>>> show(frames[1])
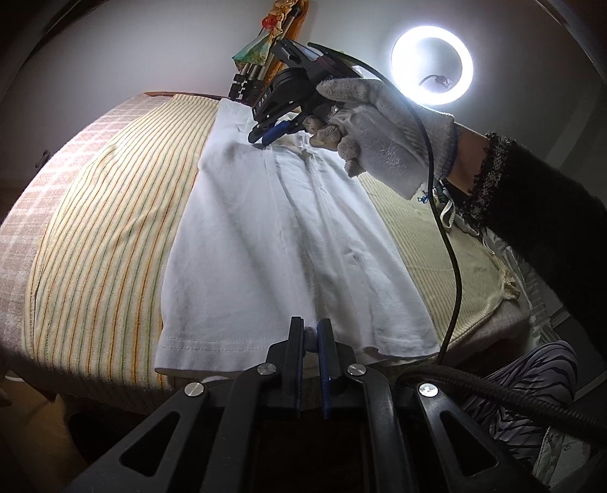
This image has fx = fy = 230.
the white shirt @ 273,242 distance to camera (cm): 20
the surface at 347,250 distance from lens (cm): 23
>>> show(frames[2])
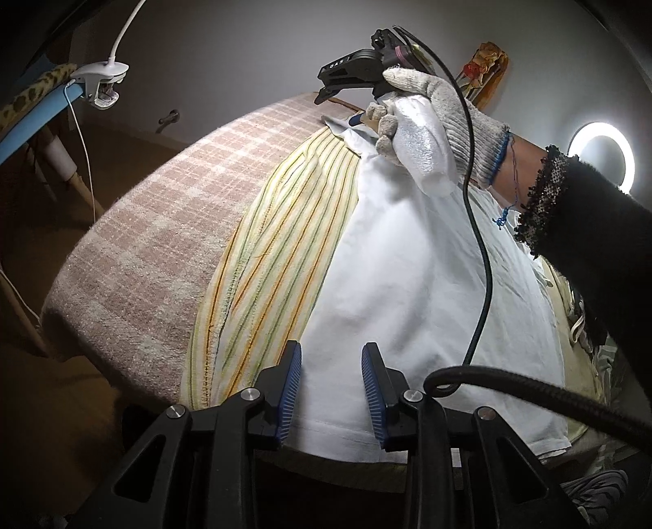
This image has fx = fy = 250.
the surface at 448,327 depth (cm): 18
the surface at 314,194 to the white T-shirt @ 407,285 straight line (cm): 11
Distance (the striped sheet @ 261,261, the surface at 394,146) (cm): 16
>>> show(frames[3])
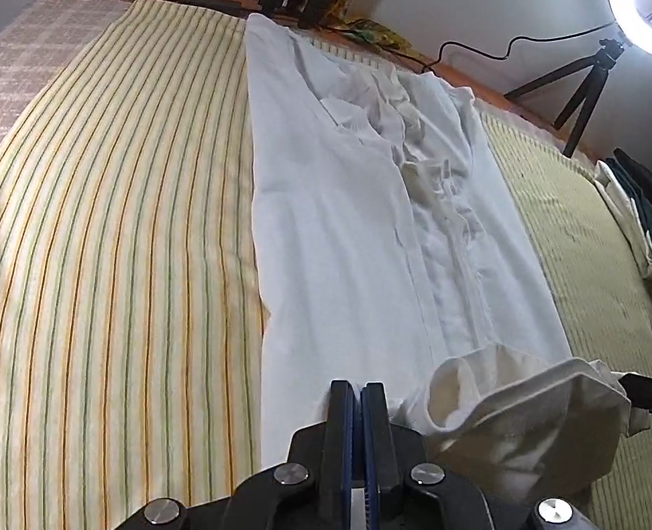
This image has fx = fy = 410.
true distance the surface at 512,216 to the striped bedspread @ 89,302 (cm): 32
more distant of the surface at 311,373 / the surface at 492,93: surface at 492,93
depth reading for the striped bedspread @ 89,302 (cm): 17
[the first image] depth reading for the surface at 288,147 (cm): 35
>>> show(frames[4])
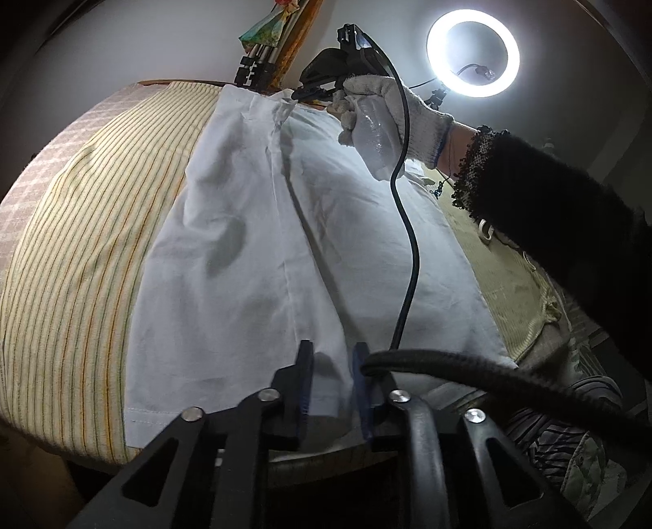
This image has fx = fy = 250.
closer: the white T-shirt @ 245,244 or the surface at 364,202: white T-shirt @ 245,244
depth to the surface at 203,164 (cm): 19
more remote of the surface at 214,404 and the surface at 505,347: surface at 505,347
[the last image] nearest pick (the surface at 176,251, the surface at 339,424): surface at 339,424
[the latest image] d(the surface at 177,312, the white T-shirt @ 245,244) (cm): 7
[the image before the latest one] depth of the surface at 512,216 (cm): 33
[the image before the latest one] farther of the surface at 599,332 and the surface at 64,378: surface at 599,332
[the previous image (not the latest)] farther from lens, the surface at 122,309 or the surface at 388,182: surface at 388,182
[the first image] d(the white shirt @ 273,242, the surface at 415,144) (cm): 15
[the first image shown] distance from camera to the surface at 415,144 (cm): 17
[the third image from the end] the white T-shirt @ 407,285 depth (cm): 18
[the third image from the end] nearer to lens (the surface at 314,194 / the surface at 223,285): surface at 223,285
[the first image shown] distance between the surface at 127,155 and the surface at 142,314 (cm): 22
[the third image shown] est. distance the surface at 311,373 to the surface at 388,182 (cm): 15
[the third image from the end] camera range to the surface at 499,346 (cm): 19
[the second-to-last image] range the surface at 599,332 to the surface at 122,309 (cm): 37
